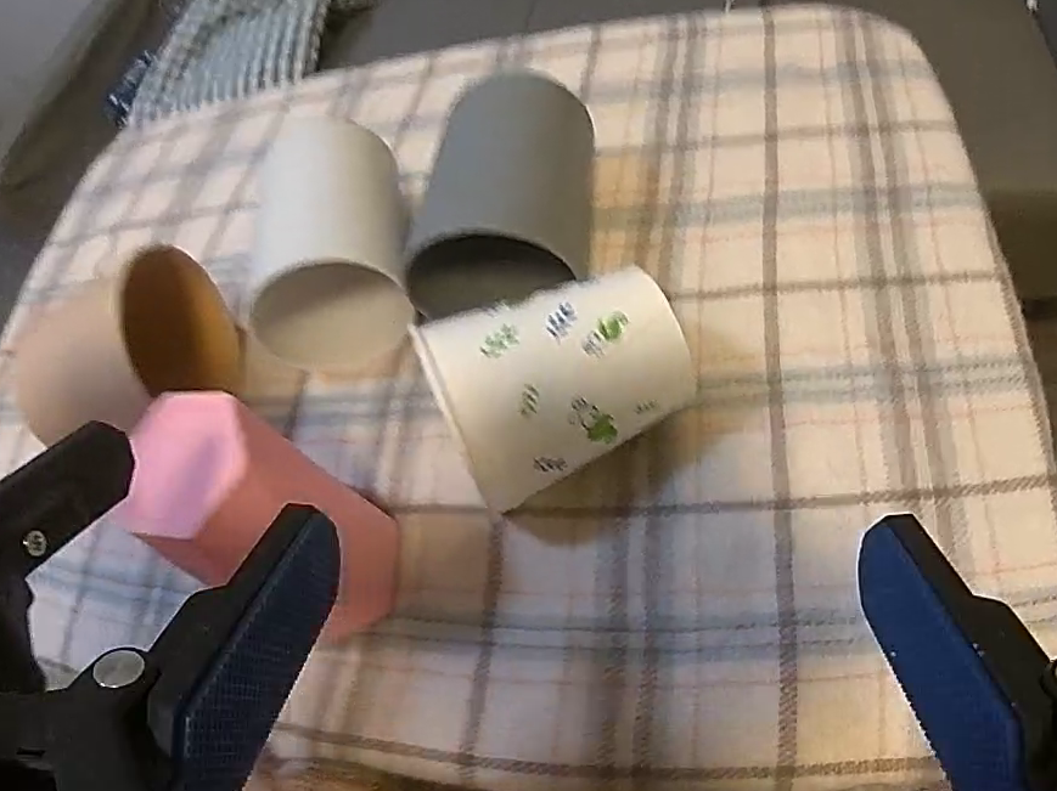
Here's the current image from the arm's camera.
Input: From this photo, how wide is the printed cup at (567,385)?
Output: Around 5.8 cm, I'd say.
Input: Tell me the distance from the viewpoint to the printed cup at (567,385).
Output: I'd say 23.4 cm.
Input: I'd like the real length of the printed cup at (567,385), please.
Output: It comes to about 8.1 cm.
